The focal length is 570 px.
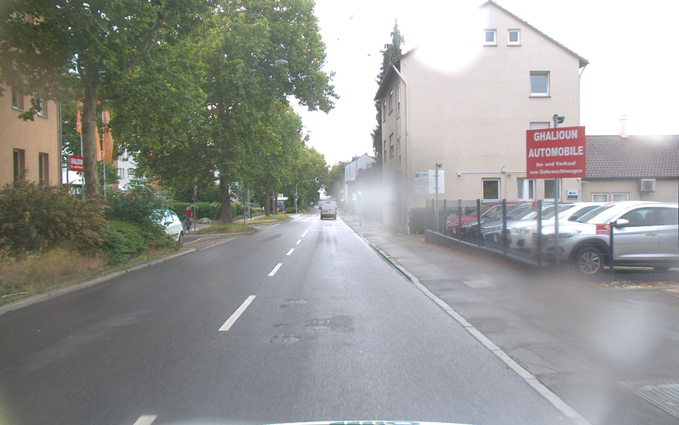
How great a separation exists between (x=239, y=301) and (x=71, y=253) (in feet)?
15.5

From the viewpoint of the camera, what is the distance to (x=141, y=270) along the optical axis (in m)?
14.3

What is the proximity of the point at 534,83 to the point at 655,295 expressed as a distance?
91.9ft

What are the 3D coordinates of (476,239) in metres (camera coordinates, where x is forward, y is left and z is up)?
(17.29, -3.99, -0.87)

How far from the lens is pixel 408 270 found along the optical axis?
1428cm

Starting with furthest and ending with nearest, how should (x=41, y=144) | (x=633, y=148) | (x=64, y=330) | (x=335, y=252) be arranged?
(x=633, y=148) > (x=41, y=144) > (x=335, y=252) > (x=64, y=330)

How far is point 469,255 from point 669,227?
5.79 metres

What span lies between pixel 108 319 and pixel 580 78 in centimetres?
3181

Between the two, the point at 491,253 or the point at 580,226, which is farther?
the point at 491,253

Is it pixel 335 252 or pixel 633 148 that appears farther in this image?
pixel 633 148

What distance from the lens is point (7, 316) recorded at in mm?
8421

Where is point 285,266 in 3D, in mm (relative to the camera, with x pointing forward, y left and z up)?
(15402, 1595, -1478)

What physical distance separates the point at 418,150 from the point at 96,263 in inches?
902

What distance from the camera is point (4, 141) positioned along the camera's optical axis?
20411 millimetres

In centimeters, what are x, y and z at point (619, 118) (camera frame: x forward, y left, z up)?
(3983, -1916, 603)

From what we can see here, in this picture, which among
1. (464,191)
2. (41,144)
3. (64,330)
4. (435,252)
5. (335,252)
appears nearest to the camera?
(64,330)

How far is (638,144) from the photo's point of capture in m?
38.9

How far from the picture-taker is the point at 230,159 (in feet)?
111

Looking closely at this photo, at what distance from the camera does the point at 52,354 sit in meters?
6.13

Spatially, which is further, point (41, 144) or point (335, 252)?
point (41, 144)

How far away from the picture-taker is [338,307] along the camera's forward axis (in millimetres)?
9057

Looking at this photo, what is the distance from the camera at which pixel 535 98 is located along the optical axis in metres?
33.3

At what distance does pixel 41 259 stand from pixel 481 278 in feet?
28.6
